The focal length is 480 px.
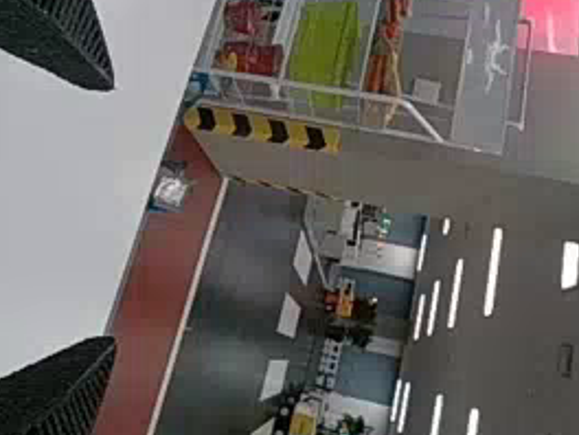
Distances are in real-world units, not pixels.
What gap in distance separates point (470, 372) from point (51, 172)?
692.5 centimetres

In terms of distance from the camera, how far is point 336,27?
162.6 centimetres

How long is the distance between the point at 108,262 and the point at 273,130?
195.6 centimetres

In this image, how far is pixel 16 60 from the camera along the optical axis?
32.9cm

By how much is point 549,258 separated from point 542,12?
259.2cm

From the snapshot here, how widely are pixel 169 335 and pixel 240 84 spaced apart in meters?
1.783

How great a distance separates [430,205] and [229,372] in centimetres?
267.4

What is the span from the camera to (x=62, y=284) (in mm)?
429

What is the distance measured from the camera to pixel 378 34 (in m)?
1.643

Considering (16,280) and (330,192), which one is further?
(330,192)

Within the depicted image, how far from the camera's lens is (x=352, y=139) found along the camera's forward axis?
2.349m

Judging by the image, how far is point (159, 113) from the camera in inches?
21.11

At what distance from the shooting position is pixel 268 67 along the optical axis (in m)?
1.722

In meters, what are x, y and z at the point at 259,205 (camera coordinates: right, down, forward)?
(-0.268, -0.112, 4.379)

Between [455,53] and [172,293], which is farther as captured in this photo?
[172,293]

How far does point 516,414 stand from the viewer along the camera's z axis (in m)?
4.476

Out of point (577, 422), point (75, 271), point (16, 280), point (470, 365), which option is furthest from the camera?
point (470, 365)

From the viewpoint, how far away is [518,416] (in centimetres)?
442.7

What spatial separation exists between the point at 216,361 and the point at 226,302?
0.520 m

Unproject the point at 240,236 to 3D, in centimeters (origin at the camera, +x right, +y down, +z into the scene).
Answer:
(-40.5, 15.3, 396.0)

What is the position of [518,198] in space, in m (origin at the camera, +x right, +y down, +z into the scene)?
(1.153, -0.094, 2.350)

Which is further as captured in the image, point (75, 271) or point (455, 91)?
point (455, 91)

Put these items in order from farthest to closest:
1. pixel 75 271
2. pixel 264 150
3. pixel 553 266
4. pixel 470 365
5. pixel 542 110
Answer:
pixel 470 365 > pixel 553 266 > pixel 264 150 > pixel 542 110 > pixel 75 271
